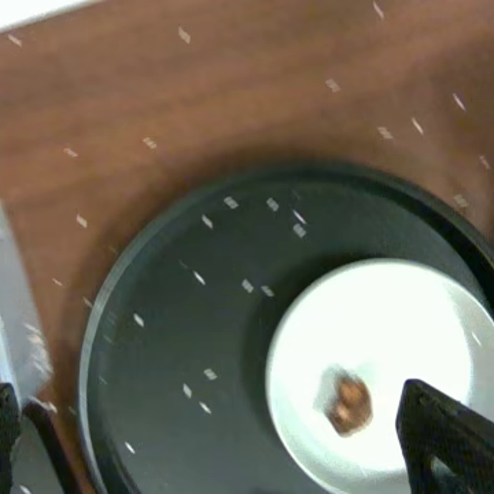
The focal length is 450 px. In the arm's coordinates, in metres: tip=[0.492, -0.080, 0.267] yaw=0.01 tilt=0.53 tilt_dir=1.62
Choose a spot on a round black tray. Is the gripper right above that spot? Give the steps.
Round black tray: pixel (213, 272)
Spot straight below the gripper: (219, 312)
Gap right in the image ≈ -0.006 m
Gap up in the image ≈ 0.033 m
Image right, in the arm's axes = (cos(yaw), sin(yaw)) = (cos(0.01), sin(0.01)) = (1.000, 0.010)
Image up, in the arm's axes = (-sin(yaw), cos(yaw)) = (-0.010, 1.000)
Move = gap right × image right + gap up × image up = -0.006 × (1.000, 0.010) + 0.033 × (-0.010, 1.000) = (-0.006, 0.033) m
Goal = tip + move = (0.492, -0.080) + (-0.006, 0.033) = (0.486, -0.047) m
Distance to move = √((-0.006)² + 0.033²) = 0.034 m
Lined up (within 0.02 m)? 0.034 ≥ 0.02, so no
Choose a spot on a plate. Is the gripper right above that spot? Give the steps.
Plate: pixel (386, 324)
Spot straight below the gripper: (219, 312)
Gap right in the image ≈ 0.135 m
Gap up in the image ≈ -0.008 m
Image right, in the arm's axes = (cos(yaw), sin(yaw)) = (cos(0.01), sin(0.01)) = (1.000, 0.010)
Image up, in the arm's axes = (-sin(yaw), cos(yaw)) = (-0.010, 1.000)
Move = gap right × image right + gap up × image up = 0.135 × (1.000, 0.010) + (-0.008) × (-0.010, 1.000) = (0.135, -0.007) m
Goal = tip + move = (0.492, -0.080) + (0.135, -0.007) = (0.627, -0.087) m
Distance to move = √(0.135² + (-0.007)²) = 0.135 m
Lined up (within 0.02 m)? 0.135 ≥ 0.02, so no
